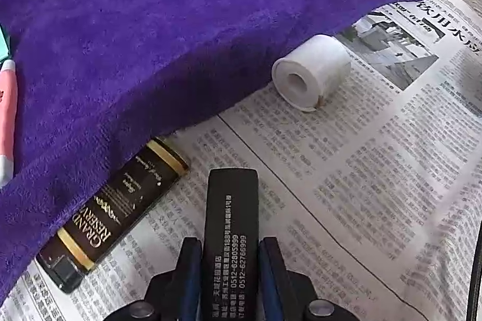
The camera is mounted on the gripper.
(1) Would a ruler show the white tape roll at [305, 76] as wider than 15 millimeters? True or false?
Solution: True
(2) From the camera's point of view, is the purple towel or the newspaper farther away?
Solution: The purple towel
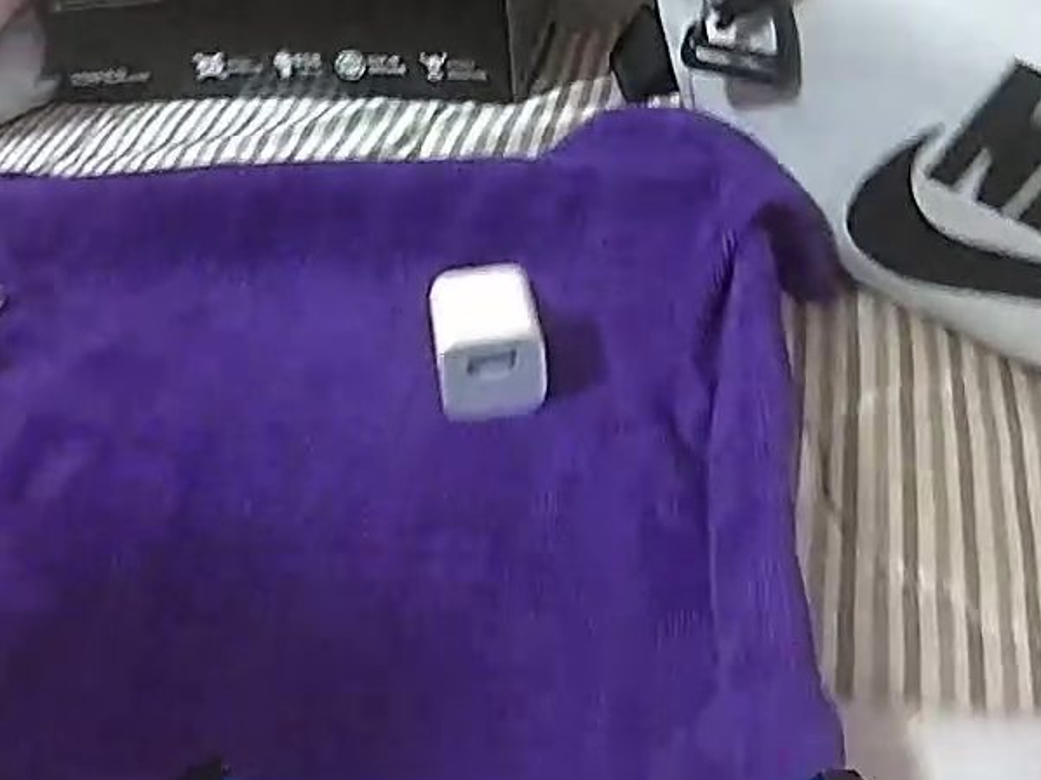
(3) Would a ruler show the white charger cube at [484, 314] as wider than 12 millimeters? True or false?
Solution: True
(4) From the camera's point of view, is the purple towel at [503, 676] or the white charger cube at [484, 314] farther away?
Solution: The white charger cube
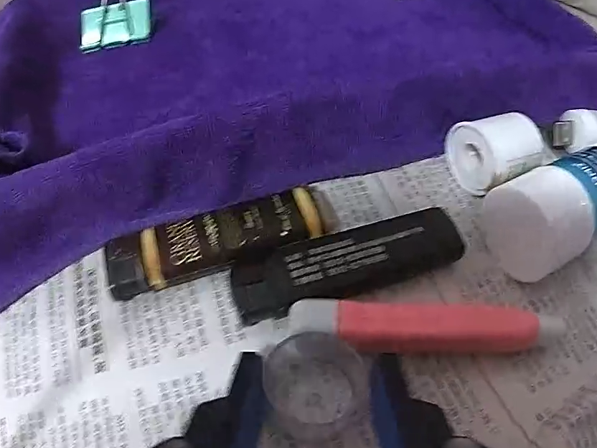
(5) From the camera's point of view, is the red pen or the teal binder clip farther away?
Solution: The teal binder clip
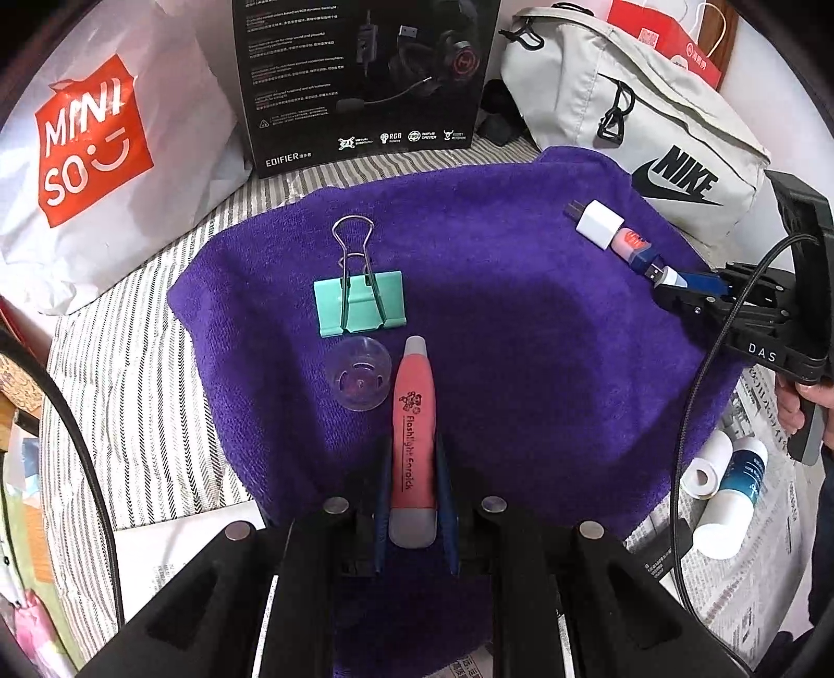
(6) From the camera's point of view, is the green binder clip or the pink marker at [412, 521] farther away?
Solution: The green binder clip
